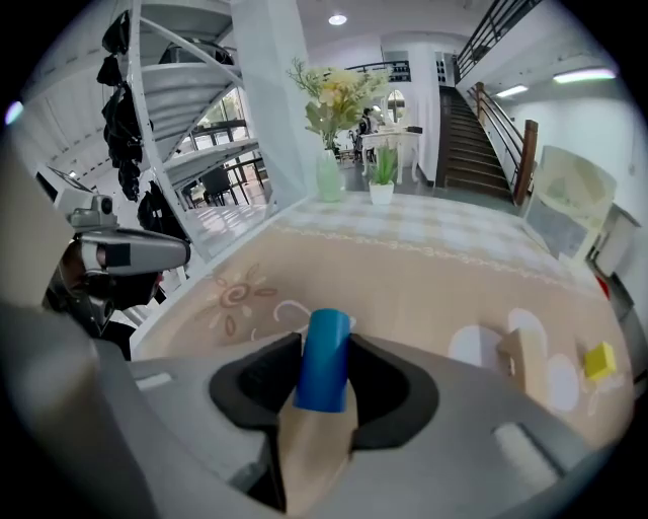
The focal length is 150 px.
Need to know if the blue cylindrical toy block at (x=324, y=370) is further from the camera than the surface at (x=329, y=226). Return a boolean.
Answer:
false
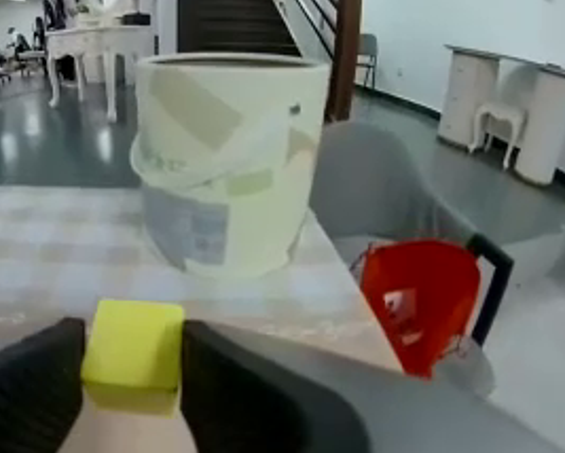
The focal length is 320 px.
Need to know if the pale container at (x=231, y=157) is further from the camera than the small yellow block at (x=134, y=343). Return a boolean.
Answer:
true
